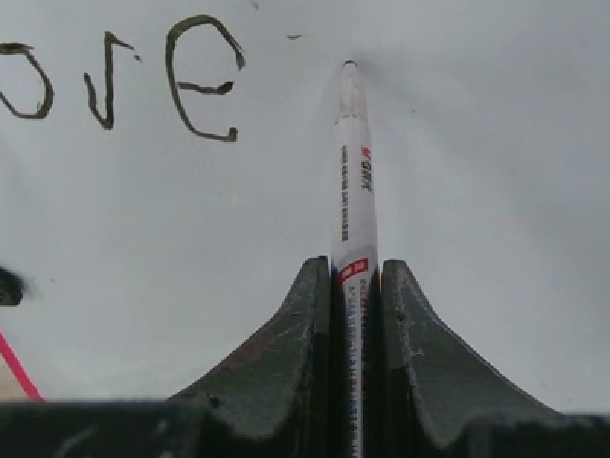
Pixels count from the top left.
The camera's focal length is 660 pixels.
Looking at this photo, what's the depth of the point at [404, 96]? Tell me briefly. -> The point at [404, 96] sits about 8.1 in away.
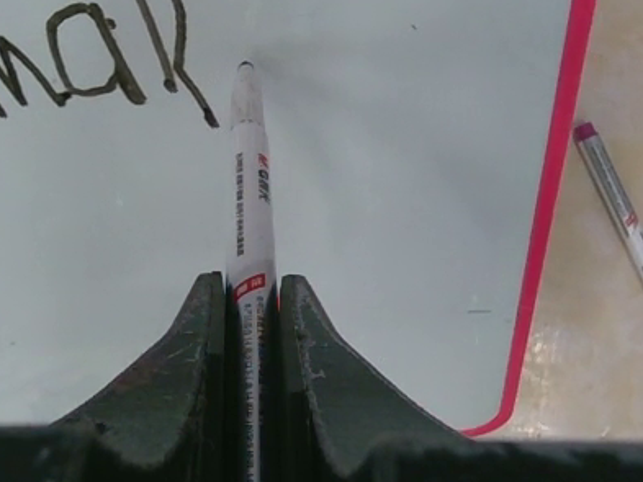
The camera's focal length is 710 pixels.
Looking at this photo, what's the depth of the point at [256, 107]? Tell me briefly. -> The point at [256, 107] sits about 6.8 in away.
